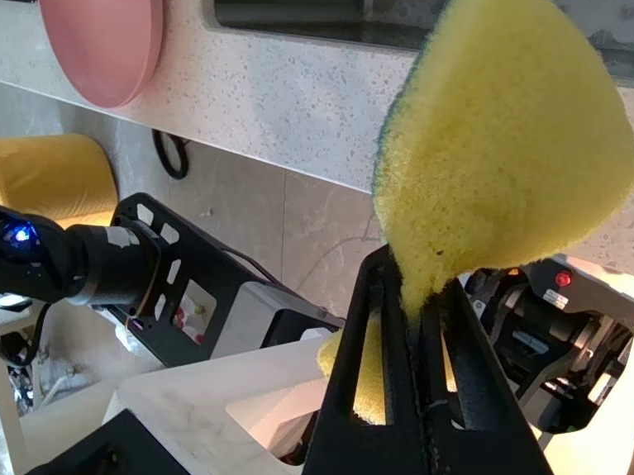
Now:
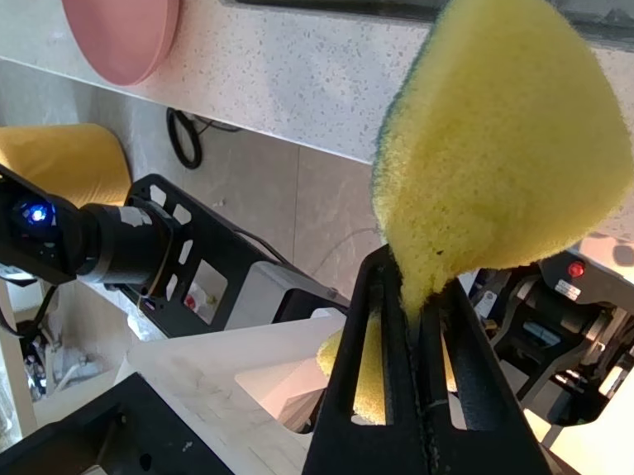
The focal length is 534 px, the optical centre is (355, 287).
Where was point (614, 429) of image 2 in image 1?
[603, 436]
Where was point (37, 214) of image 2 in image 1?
[20, 235]
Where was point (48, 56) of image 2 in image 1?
[30, 76]
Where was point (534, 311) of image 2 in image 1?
[522, 320]
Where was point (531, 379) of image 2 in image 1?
[521, 387]
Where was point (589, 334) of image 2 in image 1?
[578, 342]
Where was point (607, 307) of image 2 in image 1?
[594, 315]
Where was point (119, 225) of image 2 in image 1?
[106, 246]
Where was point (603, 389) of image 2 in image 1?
[592, 396]
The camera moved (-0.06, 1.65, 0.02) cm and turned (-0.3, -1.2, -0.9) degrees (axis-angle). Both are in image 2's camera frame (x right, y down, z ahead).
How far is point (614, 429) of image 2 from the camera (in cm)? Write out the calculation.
Match in image 1: (603, 436)
Lens distortion: small
Corrected for the turn = (603, 436) rotated by (0.3, 1.2, 0.9) degrees = (614, 438)
Parallax in y = 438 - 429 = 9 px, too small to triangulate
Depth by eye: about 98.0 cm
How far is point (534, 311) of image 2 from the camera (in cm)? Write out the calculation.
Match in image 1: (522, 320)
Lens distortion: small
Corrected for the turn = (522, 320) rotated by (0.3, 1.2, 0.9) degrees = (534, 320)
Parallax in y = 320 - 311 = 9 px, too small to triangulate
Depth by eye: about 104.0 cm
